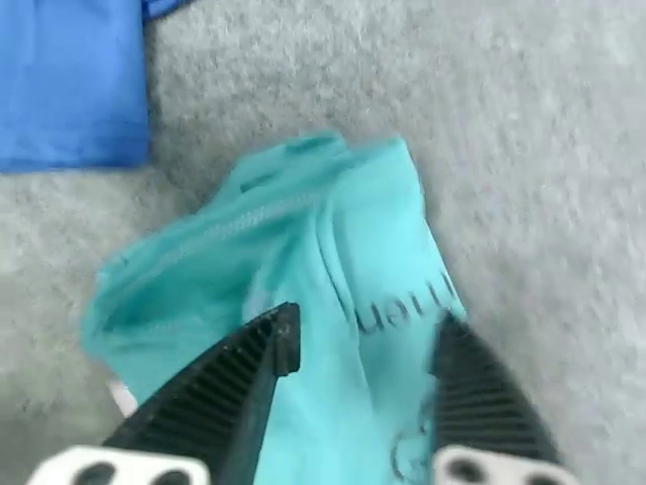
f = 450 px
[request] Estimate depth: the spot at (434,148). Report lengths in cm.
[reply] About 21.9 cm from the camera.
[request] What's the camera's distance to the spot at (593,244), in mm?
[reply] Roughly 233 mm.
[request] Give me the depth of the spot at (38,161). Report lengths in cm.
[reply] The spot at (38,161) sits about 18.8 cm away.
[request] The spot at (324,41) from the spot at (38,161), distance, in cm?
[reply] Estimated: 13.2 cm.
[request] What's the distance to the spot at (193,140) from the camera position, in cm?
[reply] Its depth is about 20.2 cm.
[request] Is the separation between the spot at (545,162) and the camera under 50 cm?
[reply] Yes
